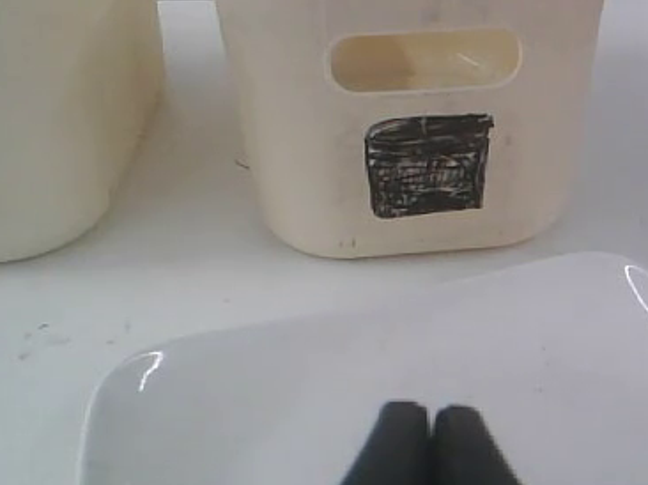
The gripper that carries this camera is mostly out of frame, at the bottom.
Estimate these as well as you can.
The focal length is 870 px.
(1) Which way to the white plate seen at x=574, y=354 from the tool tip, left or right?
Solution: Right.
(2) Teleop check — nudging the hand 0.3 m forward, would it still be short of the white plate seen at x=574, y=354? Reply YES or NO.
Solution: NO.
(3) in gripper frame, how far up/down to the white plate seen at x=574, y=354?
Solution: 0.110 m down.
